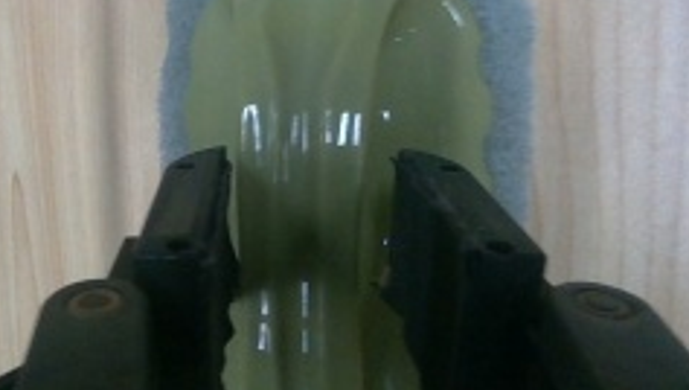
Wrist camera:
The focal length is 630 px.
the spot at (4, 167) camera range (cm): 21.2
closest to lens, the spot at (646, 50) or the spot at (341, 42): spot at (341, 42)
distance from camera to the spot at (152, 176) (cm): 19.5
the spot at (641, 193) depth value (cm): 15.9
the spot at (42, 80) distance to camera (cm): 20.0
